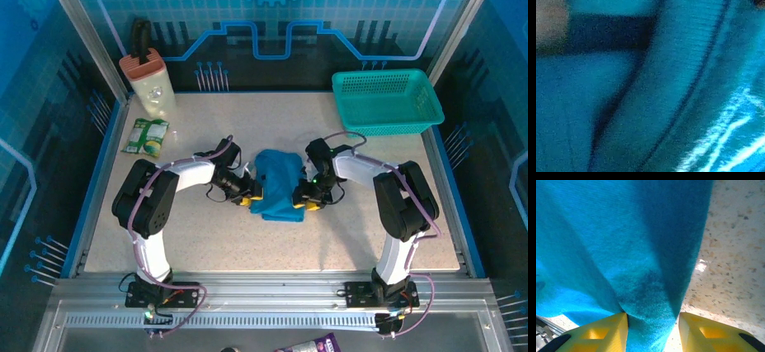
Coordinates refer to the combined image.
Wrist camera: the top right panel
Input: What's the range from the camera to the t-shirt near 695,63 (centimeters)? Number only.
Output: 7.7
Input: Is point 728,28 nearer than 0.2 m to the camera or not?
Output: yes
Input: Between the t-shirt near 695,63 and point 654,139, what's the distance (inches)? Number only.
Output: 0.8
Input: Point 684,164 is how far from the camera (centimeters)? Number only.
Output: 8.3
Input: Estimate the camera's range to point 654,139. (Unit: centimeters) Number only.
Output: 8.0
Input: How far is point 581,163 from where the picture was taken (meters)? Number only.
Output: 0.073
